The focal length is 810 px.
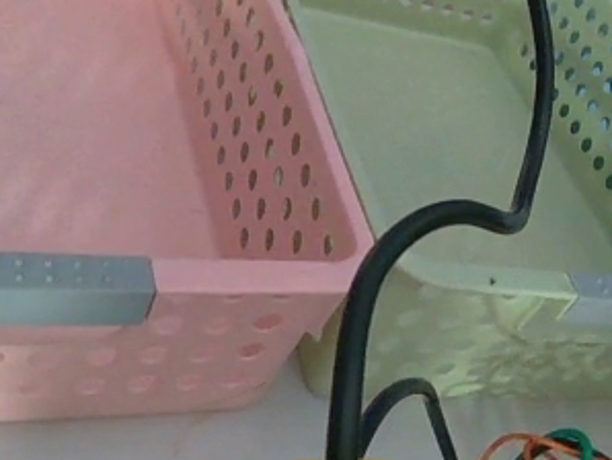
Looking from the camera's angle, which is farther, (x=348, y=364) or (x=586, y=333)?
(x=586, y=333)

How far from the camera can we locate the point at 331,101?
0.269 meters

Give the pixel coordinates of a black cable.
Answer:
(543, 66)

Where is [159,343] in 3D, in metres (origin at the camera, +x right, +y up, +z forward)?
(-0.040, -0.031, 0.224)

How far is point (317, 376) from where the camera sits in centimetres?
28.0

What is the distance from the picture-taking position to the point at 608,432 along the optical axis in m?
0.325

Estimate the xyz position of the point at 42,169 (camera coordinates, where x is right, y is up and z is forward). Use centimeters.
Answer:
(-10.1, 2.3, 31.2)

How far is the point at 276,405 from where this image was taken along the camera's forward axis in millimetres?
278

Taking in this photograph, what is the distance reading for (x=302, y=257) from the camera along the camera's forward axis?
253 millimetres

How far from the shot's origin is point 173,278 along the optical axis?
19.1cm

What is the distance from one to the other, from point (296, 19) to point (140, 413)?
0.496ft

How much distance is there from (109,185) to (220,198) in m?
0.044

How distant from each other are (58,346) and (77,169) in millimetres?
123

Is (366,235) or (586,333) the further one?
(586,333)

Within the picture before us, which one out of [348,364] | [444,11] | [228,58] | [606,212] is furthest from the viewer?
[444,11]

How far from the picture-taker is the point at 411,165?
1.323ft

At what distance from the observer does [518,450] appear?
0.989ft

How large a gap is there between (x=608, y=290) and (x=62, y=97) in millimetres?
232
